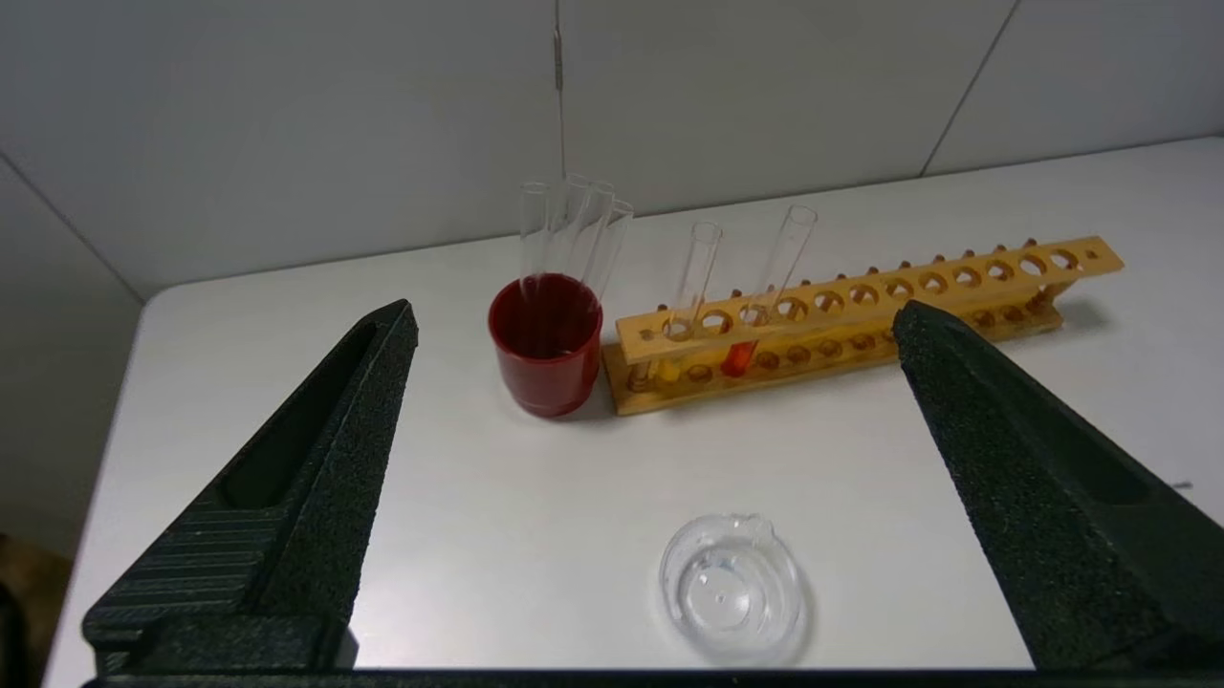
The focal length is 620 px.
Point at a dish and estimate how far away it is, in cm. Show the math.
Pixel: (735, 597)
Opposite edges: (660, 590), (805, 590)
Span in the image = 805 - 660 = 145 px
Actual span ≈ 10.1 cm
Depth = focal length × actual span / span in the image = 620 × 10.1 / 145 = 43.2 cm
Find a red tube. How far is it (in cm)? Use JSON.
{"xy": [741, 355], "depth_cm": 49.3}
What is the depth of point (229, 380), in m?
0.54
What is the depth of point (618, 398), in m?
0.50
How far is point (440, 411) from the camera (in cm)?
51.4
